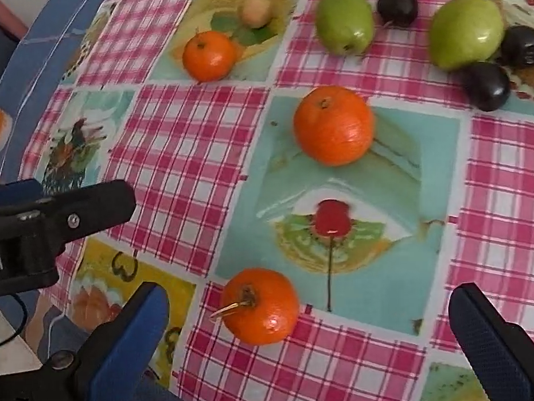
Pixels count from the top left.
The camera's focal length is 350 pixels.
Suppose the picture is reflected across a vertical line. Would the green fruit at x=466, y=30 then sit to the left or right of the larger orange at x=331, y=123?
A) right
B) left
B) left
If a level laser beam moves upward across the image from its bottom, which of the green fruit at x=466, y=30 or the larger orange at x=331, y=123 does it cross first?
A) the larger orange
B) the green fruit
A) the larger orange
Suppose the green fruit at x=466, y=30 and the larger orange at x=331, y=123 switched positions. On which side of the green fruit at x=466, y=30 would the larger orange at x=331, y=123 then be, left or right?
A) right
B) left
A) right
